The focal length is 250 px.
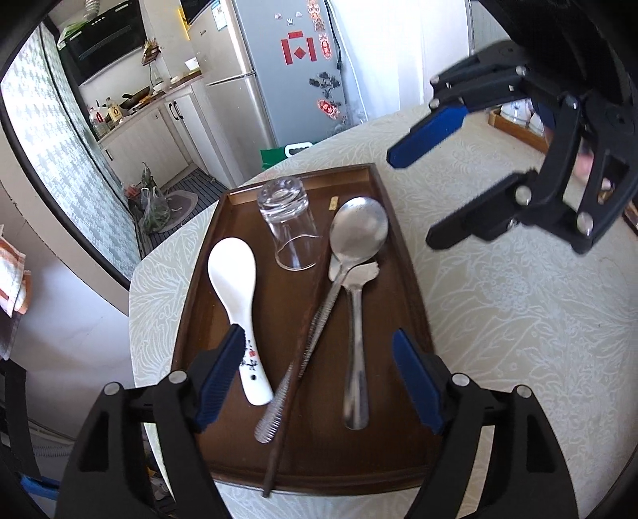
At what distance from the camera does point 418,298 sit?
0.481 ft

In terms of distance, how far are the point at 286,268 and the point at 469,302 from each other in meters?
0.15

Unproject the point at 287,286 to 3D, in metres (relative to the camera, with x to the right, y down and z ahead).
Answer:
(-0.023, 0.018, 0.194)

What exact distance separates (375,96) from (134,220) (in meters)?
1.56

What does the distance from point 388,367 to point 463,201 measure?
19.6 centimetres

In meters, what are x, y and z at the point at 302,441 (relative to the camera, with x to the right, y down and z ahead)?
(-0.009, 0.109, 0.122)

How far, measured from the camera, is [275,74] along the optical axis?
2.008ft

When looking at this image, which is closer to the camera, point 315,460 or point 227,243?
point 315,460

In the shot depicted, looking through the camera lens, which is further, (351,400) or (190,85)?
(190,85)

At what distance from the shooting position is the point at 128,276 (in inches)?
28.49

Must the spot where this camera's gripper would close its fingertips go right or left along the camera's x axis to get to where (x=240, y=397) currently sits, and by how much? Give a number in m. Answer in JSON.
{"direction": "left", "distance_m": 0.052}

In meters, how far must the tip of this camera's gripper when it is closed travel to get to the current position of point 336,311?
0.04

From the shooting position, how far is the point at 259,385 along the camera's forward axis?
0.14 meters

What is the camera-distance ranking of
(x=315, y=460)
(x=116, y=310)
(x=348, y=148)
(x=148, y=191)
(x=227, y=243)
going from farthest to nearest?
(x=148, y=191), (x=116, y=310), (x=348, y=148), (x=227, y=243), (x=315, y=460)

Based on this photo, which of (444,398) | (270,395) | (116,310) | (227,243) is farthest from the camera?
(116,310)

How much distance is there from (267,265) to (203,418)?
6.17 inches

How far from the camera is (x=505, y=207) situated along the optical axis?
0.07 meters

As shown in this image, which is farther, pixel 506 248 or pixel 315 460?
pixel 506 248

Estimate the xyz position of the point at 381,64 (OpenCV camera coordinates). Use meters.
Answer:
(0.235, -0.728, 0.650)

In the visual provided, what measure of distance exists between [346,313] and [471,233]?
104 millimetres

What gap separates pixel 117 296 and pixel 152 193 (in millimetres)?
1082

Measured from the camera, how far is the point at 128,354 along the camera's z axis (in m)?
0.50

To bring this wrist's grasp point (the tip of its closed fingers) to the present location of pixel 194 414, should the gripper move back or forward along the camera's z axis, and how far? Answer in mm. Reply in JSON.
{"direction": "back", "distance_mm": 71}

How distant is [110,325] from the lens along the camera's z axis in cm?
43.5

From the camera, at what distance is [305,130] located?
2.706 feet

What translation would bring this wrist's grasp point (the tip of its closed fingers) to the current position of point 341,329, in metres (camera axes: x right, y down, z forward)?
(0.017, 0.010, 0.033)

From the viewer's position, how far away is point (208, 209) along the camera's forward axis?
308 mm
